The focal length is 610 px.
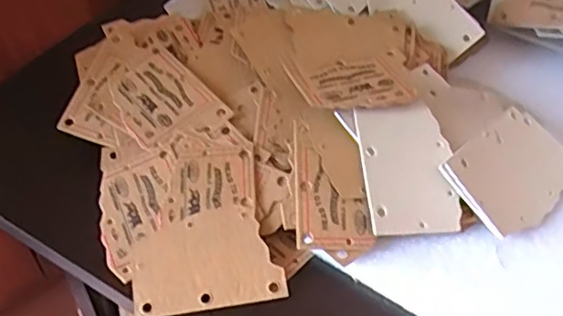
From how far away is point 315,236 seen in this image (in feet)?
1.084

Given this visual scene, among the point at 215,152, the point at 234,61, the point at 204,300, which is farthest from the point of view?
the point at 234,61

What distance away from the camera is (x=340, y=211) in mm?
336

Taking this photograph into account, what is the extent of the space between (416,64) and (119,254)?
0.218 meters

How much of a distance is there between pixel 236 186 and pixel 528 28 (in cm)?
25.1

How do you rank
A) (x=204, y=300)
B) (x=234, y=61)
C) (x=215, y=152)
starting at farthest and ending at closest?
(x=234, y=61), (x=215, y=152), (x=204, y=300)

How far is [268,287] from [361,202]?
6.9 cm

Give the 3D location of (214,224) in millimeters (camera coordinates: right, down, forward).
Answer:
(-37, 37, 336)

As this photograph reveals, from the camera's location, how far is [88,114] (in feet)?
1.238

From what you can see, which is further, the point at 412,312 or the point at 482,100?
the point at 482,100

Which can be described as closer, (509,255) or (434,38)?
(509,255)

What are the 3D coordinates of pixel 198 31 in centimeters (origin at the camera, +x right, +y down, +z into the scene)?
(-5.6, -8.6, 41.3)

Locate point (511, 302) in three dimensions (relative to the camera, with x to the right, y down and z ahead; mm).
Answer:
(120, 75, 317)

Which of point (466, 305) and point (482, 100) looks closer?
point (466, 305)

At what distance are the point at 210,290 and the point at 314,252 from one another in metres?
0.059

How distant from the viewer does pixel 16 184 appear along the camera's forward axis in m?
0.478

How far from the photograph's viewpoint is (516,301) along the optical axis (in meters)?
0.317

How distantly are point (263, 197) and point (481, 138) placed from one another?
0.134 m

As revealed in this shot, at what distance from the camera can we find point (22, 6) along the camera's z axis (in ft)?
3.422

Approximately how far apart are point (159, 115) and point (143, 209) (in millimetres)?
63

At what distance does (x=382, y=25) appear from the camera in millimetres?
409

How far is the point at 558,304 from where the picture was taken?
31.4 centimetres

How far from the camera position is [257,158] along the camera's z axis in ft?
1.165
